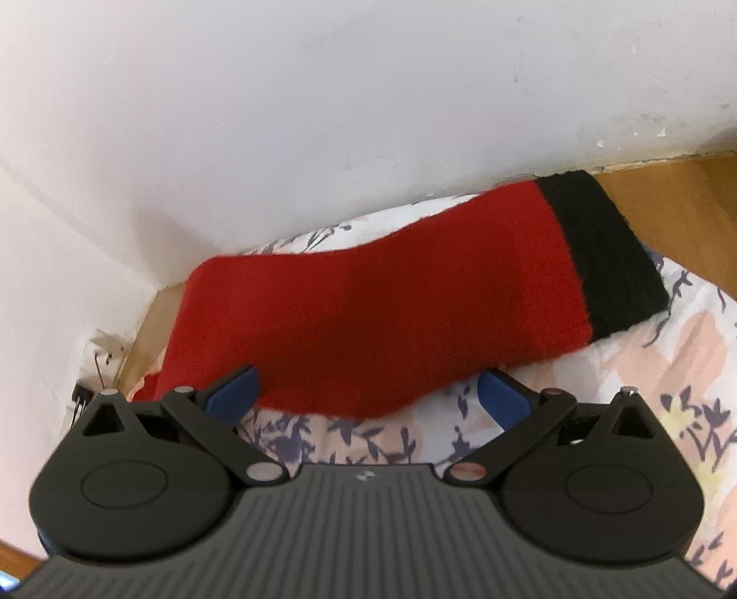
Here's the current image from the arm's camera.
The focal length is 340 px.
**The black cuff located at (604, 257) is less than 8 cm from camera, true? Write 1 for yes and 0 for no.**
0

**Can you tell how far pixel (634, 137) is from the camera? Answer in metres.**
0.151

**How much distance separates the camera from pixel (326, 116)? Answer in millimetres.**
216

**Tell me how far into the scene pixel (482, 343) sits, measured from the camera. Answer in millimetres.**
159

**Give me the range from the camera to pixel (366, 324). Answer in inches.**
7.8

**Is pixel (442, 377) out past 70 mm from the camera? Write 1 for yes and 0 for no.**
1

